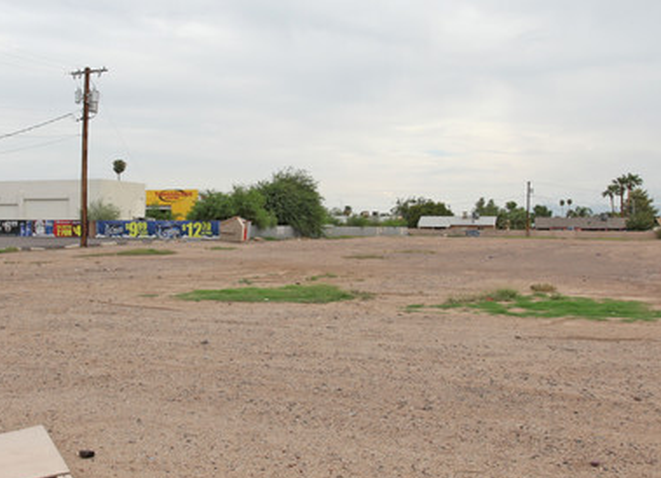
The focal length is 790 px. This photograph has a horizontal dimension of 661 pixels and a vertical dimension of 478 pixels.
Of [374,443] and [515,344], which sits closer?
[374,443]

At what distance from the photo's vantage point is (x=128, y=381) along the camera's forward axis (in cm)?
872

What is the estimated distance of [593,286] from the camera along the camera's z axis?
22964mm

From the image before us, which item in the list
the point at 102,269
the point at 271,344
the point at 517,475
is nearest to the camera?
the point at 517,475

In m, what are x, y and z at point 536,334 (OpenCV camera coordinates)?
(3.19, 1.51, 13.11)

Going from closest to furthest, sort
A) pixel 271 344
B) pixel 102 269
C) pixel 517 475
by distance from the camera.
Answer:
pixel 517 475
pixel 271 344
pixel 102 269

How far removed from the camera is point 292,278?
2555 centimetres

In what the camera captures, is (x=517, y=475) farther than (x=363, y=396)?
No

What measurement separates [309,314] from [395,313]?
175 cm

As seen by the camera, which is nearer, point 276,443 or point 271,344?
point 276,443

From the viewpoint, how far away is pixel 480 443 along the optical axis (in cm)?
658

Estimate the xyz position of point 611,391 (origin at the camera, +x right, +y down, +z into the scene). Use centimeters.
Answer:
(289, 160, 878)

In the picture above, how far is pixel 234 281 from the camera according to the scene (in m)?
23.7

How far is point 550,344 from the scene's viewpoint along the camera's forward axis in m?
12.0

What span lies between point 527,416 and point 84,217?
4333 centimetres

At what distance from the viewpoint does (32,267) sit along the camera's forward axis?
92.4 feet

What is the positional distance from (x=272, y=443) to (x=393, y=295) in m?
13.6

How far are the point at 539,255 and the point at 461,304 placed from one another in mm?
25678

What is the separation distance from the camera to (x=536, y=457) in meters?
6.25

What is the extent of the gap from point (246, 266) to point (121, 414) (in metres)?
24.1

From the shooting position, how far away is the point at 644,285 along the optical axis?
932 inches

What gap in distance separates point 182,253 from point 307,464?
36.1 metres

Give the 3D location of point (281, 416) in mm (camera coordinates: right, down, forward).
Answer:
(-468, 1630, 7301)
